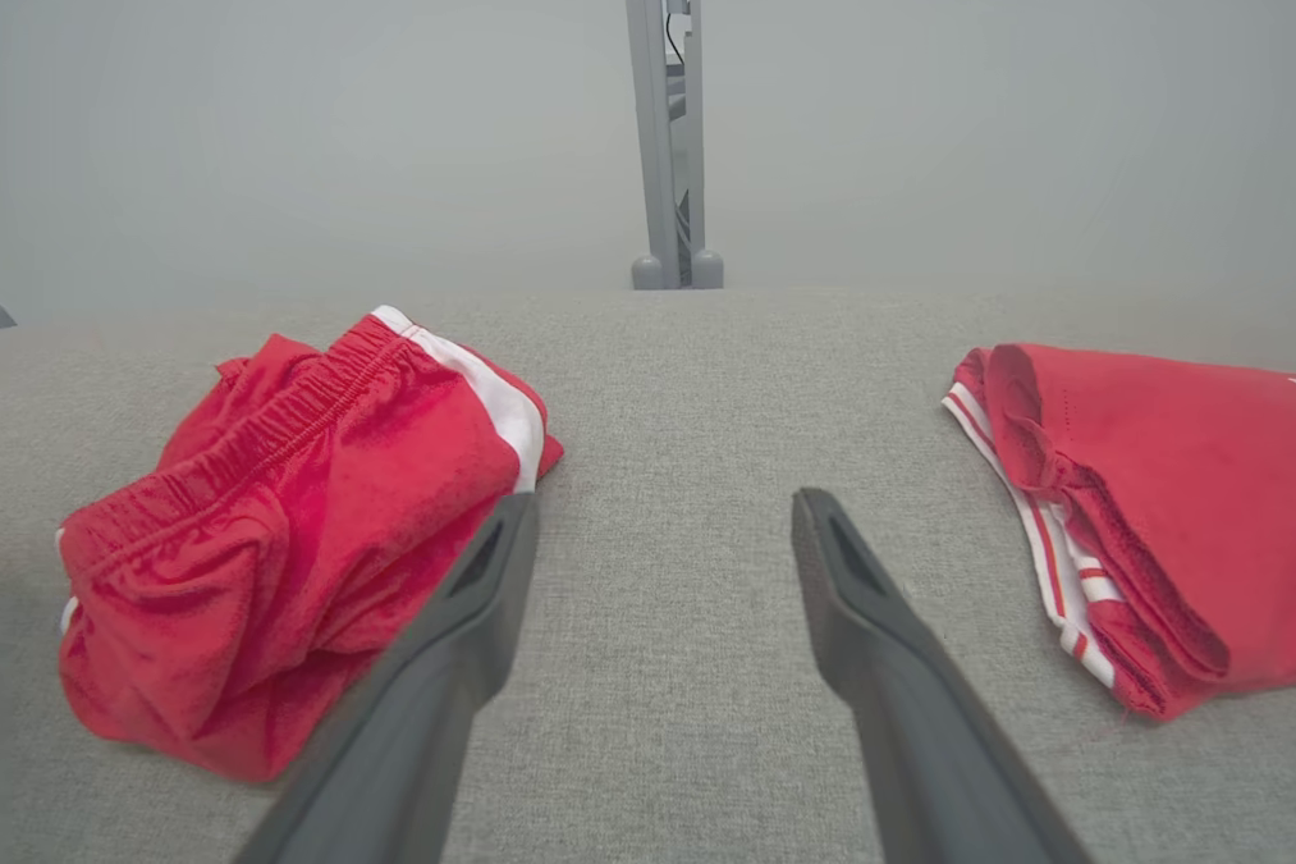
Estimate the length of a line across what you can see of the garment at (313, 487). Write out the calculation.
True size ≈ 17.3 cm
Edges: (96, 732), (444, 340)
Size in the image = √((444 - 96)² + (732 - 340)²) = 524 px
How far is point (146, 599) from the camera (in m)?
0.161
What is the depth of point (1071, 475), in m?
0.252
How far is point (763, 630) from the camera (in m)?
0.232
